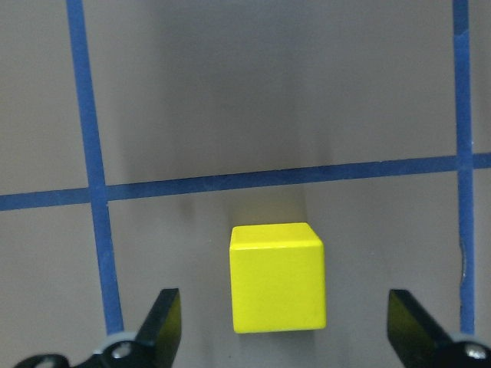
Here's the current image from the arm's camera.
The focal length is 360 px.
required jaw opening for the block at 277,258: 1.9 inches
